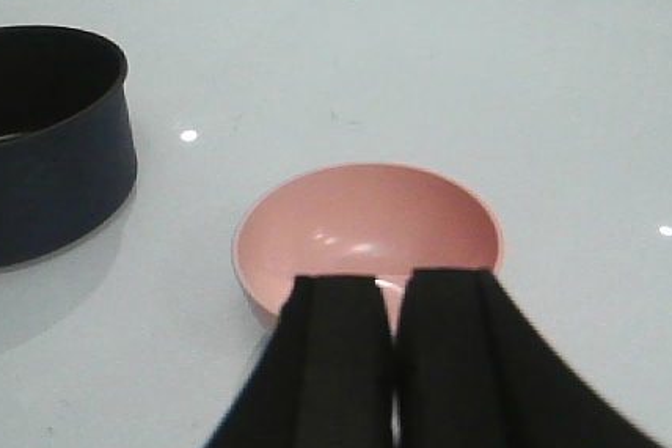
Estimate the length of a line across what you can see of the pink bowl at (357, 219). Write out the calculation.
Actual size: about 13.4 cm
Edge pixels: (234, 241), (501, 245)
Apparent size = sqrt((501 - 234)^2 + (245 - 241)^2) = 267 px
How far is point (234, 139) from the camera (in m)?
0.574
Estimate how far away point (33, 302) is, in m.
0.429
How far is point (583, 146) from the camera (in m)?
0.562
